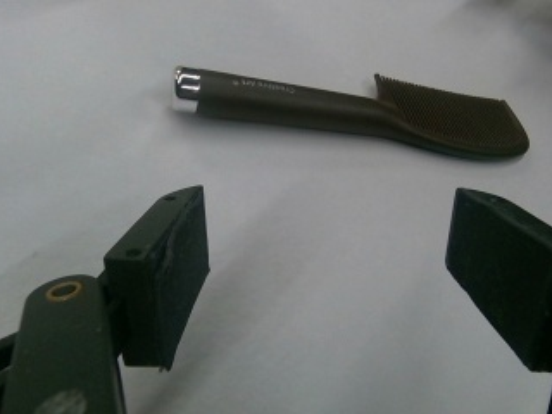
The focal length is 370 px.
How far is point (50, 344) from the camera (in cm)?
5.5
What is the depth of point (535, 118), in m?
0.26
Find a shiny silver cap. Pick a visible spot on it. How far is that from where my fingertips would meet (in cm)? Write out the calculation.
Where the fingertips would meet: at (323, 228), depth ≈ 11.2 cm
Shiny silver cap: at (187, 85), depth ≈ 15.5 cm
Forward = object depth - fingertip depth = 15.5 - 11.2 = 4.3 cm
Right of the fingertips ≈ -5.3 cm
Down from the fingertips ≈ -5.7 cm
Total distance = √(forward² + right² + down²) = √(4.3² + (-5.3)² + (-5.7)²) = 8.9 cm
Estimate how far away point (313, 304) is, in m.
0.15
